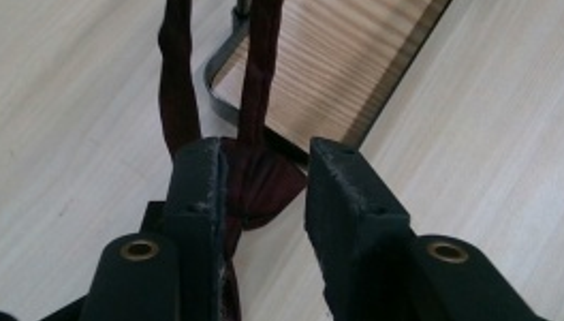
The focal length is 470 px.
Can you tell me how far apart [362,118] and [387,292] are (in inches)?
8.39

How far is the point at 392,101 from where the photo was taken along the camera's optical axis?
304 millimetres

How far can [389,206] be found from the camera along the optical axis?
0.083m

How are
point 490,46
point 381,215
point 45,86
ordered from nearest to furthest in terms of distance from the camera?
point 381,215 < point 45,86 < point 490,46

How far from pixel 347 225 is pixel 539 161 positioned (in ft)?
0.846

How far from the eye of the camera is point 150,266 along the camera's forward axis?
7.0 cm

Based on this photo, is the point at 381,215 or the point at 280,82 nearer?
the point at 381,215

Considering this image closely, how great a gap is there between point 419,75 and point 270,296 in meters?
0.168

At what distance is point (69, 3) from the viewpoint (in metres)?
0.307

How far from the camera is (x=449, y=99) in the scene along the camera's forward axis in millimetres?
307

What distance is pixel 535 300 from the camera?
27.6 cm

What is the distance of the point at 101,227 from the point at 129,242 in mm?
210

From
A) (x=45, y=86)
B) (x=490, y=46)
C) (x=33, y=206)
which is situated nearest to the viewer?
(x=33, y=206)

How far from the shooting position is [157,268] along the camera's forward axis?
69 mm

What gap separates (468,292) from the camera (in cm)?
6.9

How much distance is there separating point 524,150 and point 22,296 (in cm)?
31.1

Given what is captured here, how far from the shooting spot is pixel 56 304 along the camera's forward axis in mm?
252

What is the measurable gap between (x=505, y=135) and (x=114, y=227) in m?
0.245

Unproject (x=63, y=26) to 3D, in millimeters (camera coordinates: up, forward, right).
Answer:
(92, 301, -151)

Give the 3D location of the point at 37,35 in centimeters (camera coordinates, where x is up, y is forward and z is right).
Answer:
(8.6, 29.8, -16.8)

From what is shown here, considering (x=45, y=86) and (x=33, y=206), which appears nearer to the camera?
(x=33, y=206)

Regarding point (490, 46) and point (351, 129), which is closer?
point (351, 129)

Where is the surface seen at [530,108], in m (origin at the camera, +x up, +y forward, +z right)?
(0.033, 0.309, 0.154)
